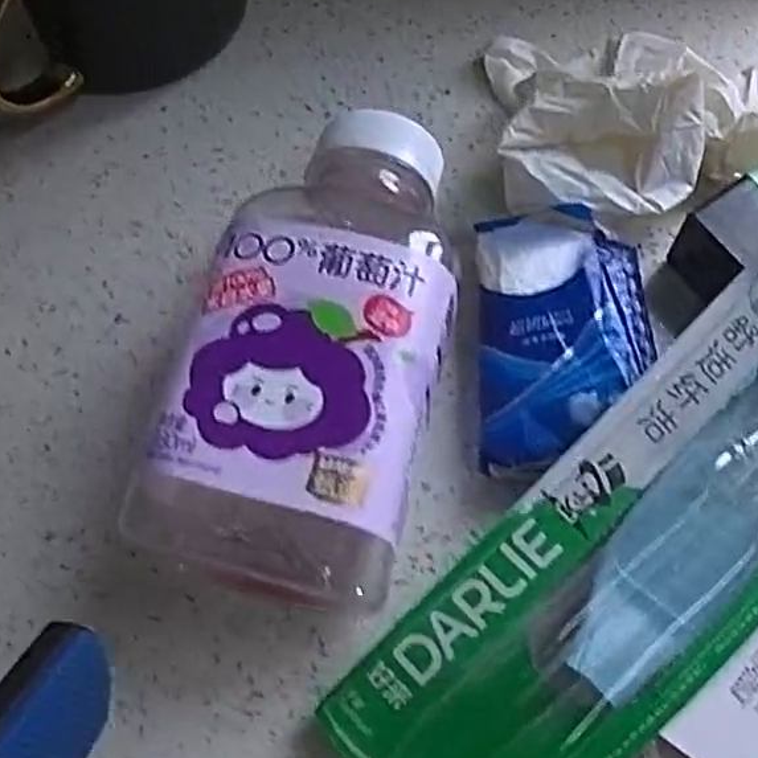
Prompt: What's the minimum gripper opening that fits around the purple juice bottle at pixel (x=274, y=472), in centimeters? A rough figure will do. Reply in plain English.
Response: To grasp the purple juice bottle at pixel (x=274, y=472), the gripper must open about 6cm.

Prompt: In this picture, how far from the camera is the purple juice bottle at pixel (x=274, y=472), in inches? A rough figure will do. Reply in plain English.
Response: The distance between the lens and the purple juice bottle at pixel (x=274, y=472) is 7in.

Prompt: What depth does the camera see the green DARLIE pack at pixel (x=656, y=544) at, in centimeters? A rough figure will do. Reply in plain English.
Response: The range from the camera to the green DARLIE pack at pixel (x=656, y=544) is 20cm.

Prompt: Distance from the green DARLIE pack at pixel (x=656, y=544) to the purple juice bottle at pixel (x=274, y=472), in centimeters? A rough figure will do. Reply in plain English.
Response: A straight line from the purple juice bottle at pixel (x=274, y=472) to the green DARLIE pack at pixel (x=656, y=544) would be 10cm long.

